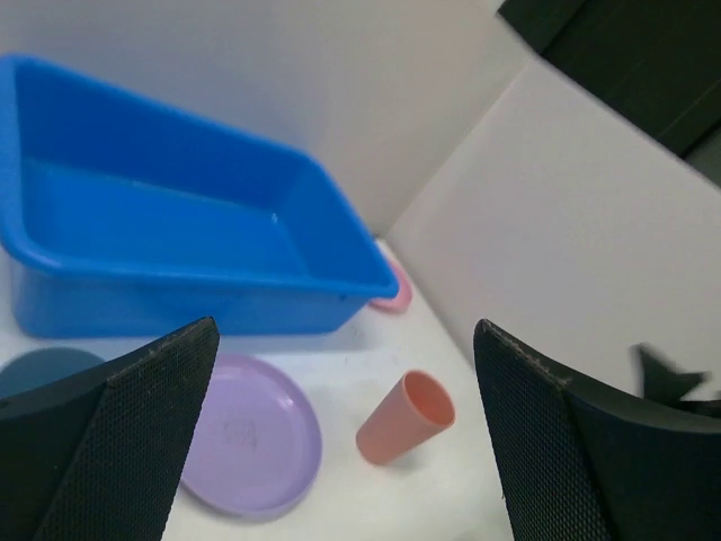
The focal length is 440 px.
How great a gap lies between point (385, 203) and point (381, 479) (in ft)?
2.267

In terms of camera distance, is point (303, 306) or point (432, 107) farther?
point (432, 107)

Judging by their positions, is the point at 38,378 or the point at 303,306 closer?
the point at 38,378

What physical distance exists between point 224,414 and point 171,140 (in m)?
0.442

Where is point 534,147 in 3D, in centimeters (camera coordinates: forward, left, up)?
(93.3, -36.9, 27.0)

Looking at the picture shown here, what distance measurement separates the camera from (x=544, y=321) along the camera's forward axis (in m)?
0.886

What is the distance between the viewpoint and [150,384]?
10.2 cm

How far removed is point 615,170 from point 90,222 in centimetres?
88.6

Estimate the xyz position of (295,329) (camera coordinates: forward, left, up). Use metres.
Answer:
(0.680, 0.099, -0.084)

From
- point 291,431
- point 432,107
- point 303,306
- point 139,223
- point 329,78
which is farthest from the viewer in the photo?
point 432,107

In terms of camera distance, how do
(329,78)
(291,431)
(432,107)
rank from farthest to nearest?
(432,107) → (329,78) → (291,431)

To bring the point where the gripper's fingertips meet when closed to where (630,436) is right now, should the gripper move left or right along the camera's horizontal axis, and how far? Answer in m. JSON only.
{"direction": "right", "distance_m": 0.044}

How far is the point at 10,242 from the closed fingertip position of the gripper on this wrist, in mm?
349

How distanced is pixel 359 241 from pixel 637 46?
89.61 inches

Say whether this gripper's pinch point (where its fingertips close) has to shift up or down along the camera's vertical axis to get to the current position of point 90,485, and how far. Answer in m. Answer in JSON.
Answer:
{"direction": "down", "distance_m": 0.022}

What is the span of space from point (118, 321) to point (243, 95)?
1.422ft

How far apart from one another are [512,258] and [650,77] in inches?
77.38

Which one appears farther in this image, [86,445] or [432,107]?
[432,107]

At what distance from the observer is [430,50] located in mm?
829

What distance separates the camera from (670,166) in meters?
0.758

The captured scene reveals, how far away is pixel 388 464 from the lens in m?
0.625

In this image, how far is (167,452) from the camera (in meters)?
0.111

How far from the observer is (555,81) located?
2.991 ft

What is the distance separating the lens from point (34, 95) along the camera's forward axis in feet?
1.842

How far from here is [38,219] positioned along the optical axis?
560 millimetres

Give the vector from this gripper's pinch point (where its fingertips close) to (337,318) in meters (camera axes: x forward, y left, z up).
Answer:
(0.550, 0.030, -0.052)

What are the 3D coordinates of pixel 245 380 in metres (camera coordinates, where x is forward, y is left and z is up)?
(0.573, 0.150, -0.137)
